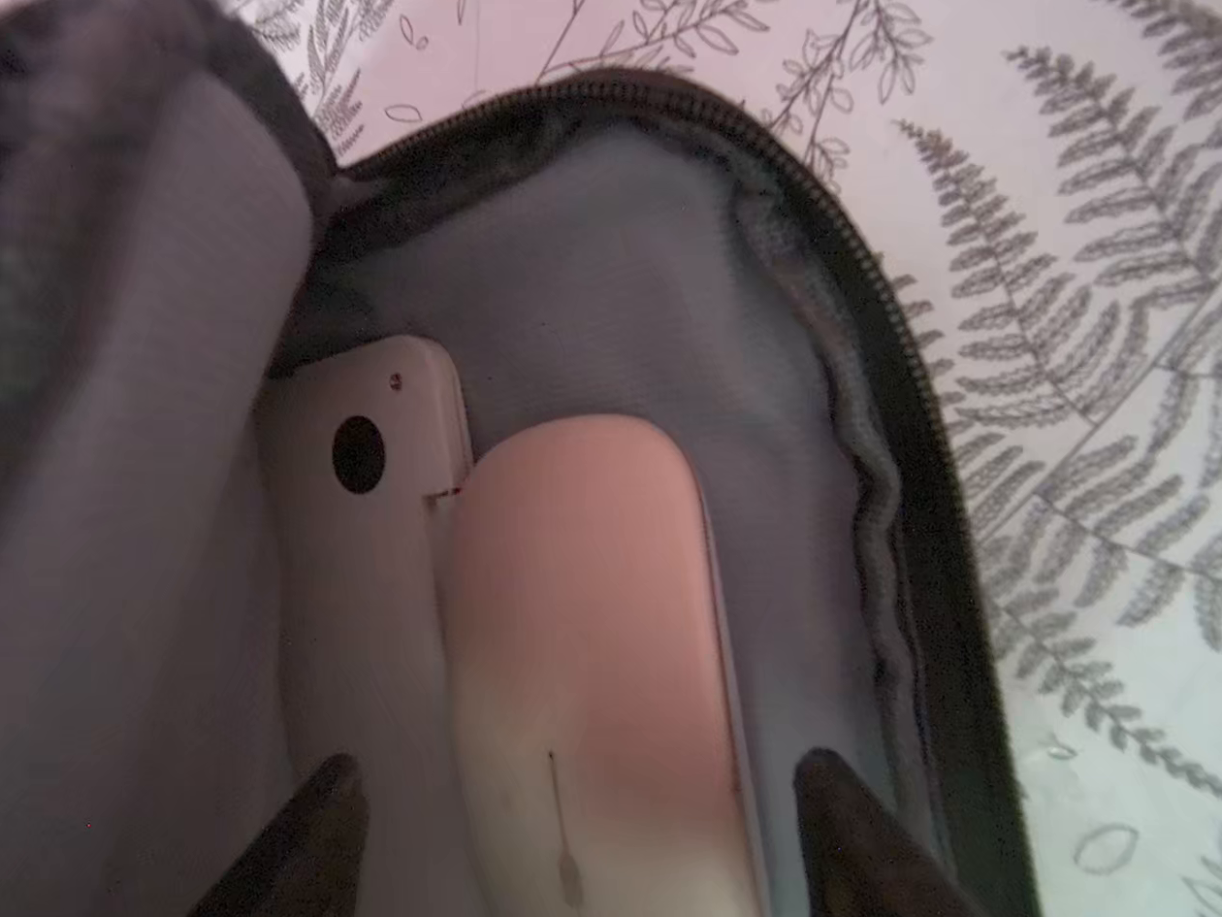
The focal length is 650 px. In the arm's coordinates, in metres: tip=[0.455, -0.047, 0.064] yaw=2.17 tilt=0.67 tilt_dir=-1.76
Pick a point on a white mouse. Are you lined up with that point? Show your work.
White mouse: at (583, 611)
Where the gripper would land if lowered straight down: (624, 761)
Error right in the picture ~ -0.008 m
Error up in the picture ~ 0.021 m
Picture right, in the arm's axes = (cos(yaw), sin(yaw)) = (cos(2.17), sin(2.17)) = (-0.564, 0.826)
Picture up, in the arm's axes = (-sin(yaw), cos(yaw)) = (-0.826, -0.564)
Move = error right * picture right + error up * picture up = -0.008 * (-0.564, 0.826) + 0.021 * (-0.826, -0.564) = (-0.013, -0.018) m
Target = tip + move = (0.455, -0.047) + (-0.013, -0.018) = (0.442, -0.065) m
Distance to move = sqrt((-0.013)**2 + (-0.018)**2) = 0.022 m
Lined up (within 0.02 m)? 0.022 >= 0.02, so no
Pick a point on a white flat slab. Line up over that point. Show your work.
White flat slab: at (362, 509)
Where the gripper would land if lowered straight down: (624, 761)
Error right in the picture ~ -0.064 m
Error up in the picture ~ 0.034 m
Picture right, in the arm's axes = (cos(yaw), sin(yaw)) = (cos(2.17), sin(2.17)) = (-0.564, 0.826)
Picture up, in the arm's axes = (-sin(yaw), cos(yaw)) = (-0.826, -0.564)
Move = error right * picture right + error up * picture up = -0.064 * (-0.564, 0.826) + 0.034 * (-0.826, -0.564) = (0.008, -0.072) m
Target = tip + move = (0.455, -0.047) + (0.008, -0.072) = (0.463, -0.119) m
Distance to move = sqrt(0.008**2 + (-0.072)**2) = 0.072 m
Lined up before the move (within 0.02 m)? 0.072 >= 0.02, so no
